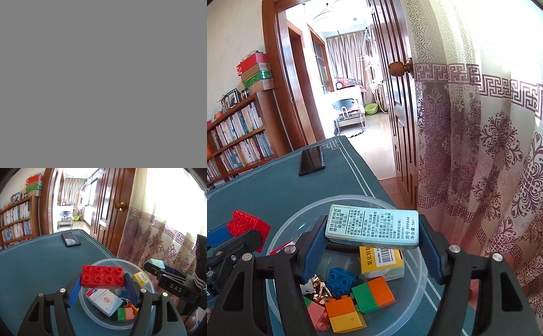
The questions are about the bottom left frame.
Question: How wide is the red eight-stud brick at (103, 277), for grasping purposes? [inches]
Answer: 1.3

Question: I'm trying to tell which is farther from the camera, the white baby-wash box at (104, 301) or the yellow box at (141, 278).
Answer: yellow box

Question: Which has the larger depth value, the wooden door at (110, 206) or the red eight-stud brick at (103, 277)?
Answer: wooden door

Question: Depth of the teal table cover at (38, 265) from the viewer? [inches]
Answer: 9.0

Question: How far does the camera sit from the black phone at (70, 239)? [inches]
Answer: 15.6

